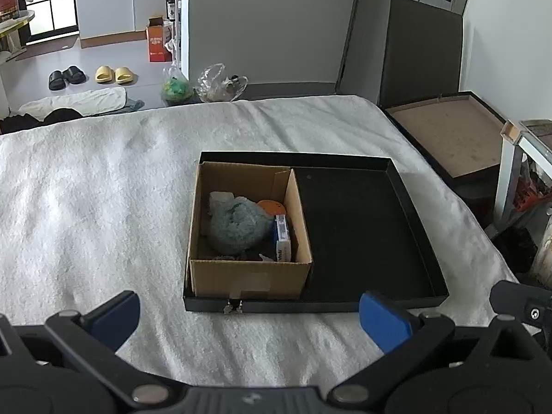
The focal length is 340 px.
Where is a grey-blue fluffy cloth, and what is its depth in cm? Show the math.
Pixel: (240, 223)
Edge pixels: (218, 252), (255, 203)
Size in pixels = √((255 - 218)² + (252 - 203)²) = 61 px
Physical size ≈ 9.0 cm
Distance = focal length · physical size / size in pixels = 340 · 9.0 / 61 = 50.2 cm
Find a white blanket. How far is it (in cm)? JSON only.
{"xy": [36, 223], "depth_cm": 55.7}
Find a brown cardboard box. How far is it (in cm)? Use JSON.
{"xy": [238, 280], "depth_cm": 42.1}
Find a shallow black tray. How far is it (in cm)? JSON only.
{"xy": [369, 240], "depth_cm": 57.5}
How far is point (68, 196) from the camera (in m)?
0.61
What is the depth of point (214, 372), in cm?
40.6
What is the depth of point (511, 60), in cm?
81.2
